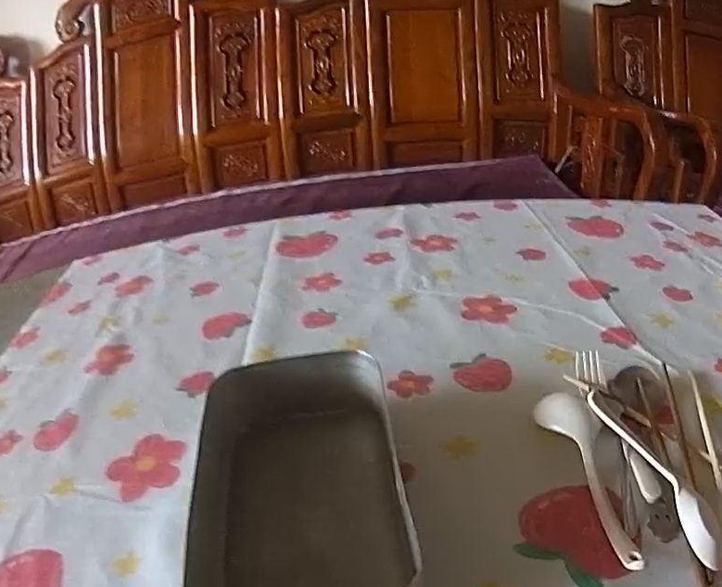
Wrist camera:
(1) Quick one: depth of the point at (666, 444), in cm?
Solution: Approximately 36.0 cm.
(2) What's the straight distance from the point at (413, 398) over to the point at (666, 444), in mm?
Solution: Roughly 197 mm in a straight line.
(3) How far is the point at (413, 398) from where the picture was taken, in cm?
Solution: 43.8 cm from the camera.
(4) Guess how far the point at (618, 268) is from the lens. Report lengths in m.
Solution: Approximately 0.618 m.
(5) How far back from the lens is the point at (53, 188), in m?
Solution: Roughly 1.426 m from the viewpoint.
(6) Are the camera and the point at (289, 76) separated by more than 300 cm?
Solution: No.
